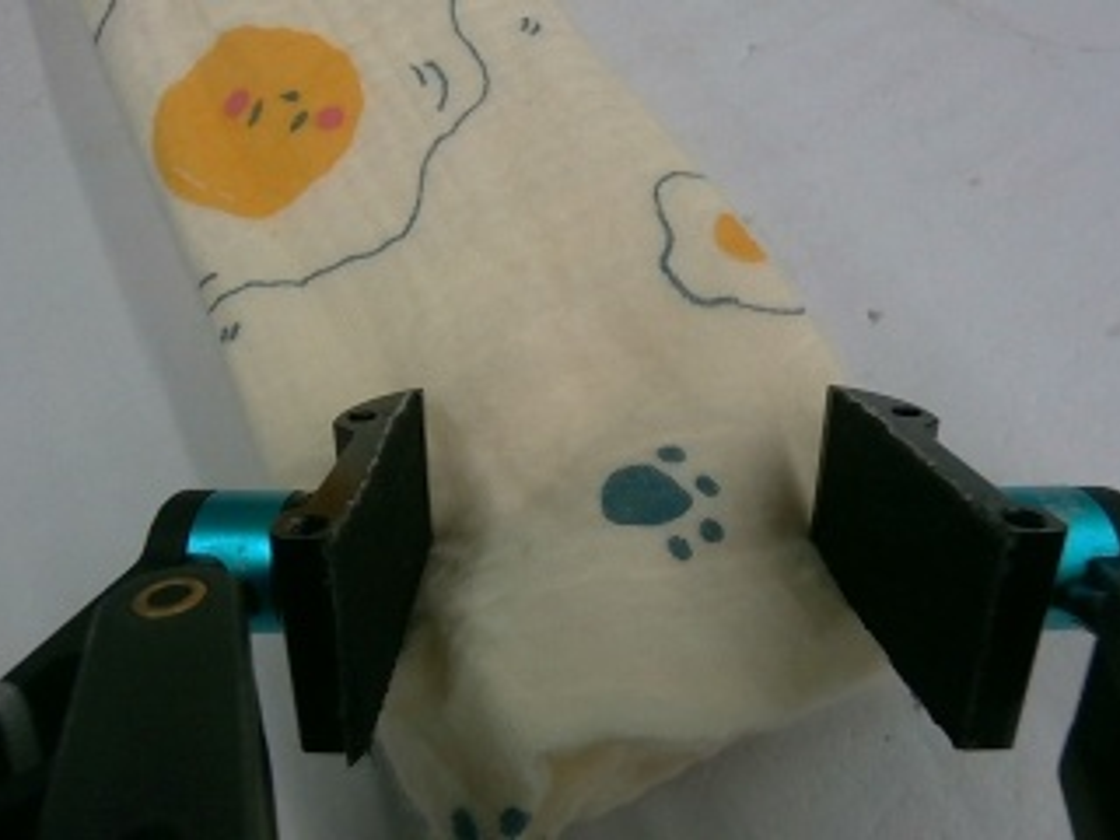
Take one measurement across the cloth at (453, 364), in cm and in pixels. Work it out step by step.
Physical size: about 7.2 cm
Opposite edges: (261, 442), (757, 241)
Size in pixels = sqrt((757 - 261)^2 + (442 - 241)^2) = 535 px
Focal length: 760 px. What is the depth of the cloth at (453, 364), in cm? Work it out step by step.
Depth = focal length * physical size / size in pixels = 760 * 7.2 / 535 = 10.2 cm
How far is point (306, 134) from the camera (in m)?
0.112
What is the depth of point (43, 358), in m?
0.126
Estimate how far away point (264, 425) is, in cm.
10.0
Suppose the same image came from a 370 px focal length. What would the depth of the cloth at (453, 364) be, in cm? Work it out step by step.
Depth = focal length * physical size / size in pixels = 370 * 7.2 / 535 = 5.0 cm
